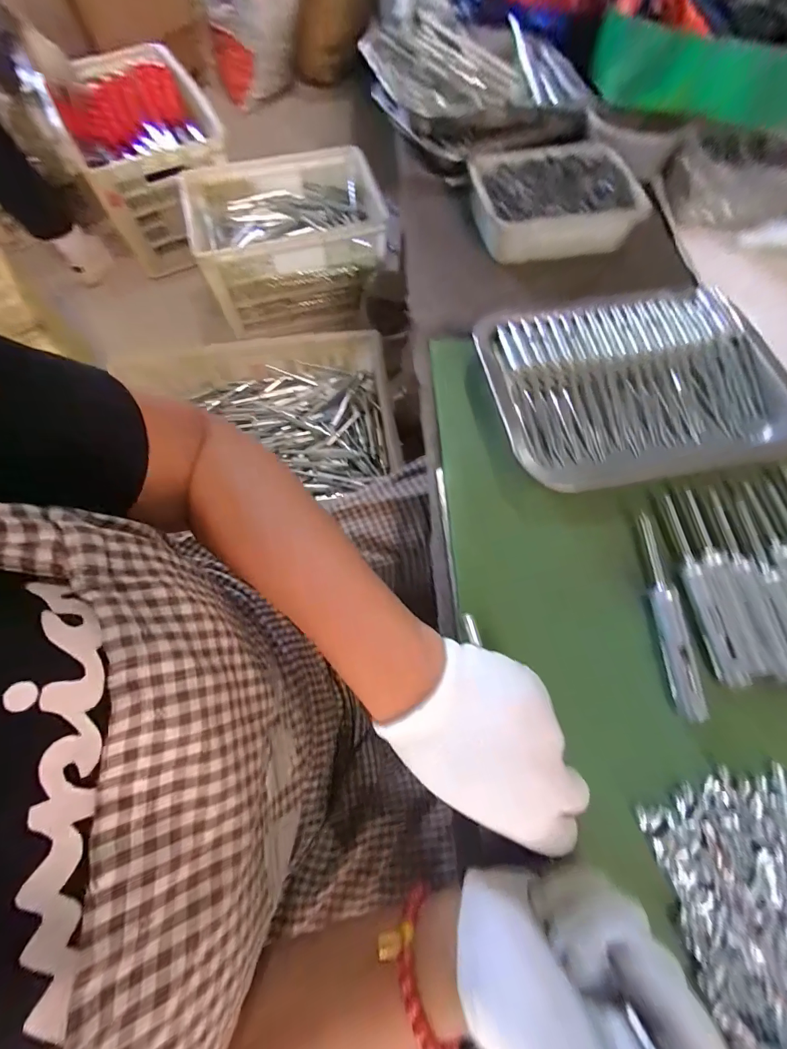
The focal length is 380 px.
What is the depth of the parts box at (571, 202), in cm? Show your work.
Edges: (472, 214), (644, 191)
Physical size ≈ 19.9 cm
Size in the image = √((644 − 472)² + (214 − 191)²) = 174 px
Depth = focal length × physical size ÷ size in the image = 380 × 19.9 ÷ 174 = 43.5 cm
